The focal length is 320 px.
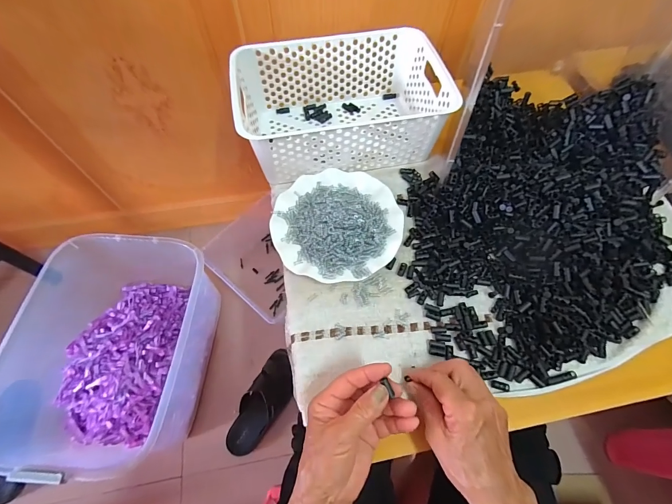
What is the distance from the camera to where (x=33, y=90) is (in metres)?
0.592

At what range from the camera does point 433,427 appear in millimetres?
320

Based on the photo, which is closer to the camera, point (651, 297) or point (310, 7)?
point (651, 297)

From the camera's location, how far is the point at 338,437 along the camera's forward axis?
11.31 inches

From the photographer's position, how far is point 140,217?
92.9 cm

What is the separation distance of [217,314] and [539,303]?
2.533 ft

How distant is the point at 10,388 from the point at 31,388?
0.131ft

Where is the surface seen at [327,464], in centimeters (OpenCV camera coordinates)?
(-0.7, 18.8, 28.2)

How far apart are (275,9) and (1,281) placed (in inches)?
41.70

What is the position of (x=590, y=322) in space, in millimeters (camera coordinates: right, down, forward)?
(312, 87, 393)

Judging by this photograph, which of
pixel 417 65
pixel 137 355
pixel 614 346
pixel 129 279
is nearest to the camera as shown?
pixel 614 346

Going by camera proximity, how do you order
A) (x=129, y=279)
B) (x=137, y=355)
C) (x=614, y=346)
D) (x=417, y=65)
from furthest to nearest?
(x=129, y=279) > (x=137, y=355) > (x=417, y=65) > (x=614, y=346)

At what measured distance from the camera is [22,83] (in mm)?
576

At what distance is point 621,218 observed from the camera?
41.2cm

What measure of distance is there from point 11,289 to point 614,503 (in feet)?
5.420

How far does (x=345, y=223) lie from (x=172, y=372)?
18.51 inches

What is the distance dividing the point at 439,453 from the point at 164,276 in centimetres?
90.7

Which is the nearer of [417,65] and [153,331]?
[417,65]

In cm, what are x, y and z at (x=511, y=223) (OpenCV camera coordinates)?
(24.4, -3.9, 44.5)

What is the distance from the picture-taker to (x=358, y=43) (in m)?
0.519

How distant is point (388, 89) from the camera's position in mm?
593

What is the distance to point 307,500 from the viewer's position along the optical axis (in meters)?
0.283
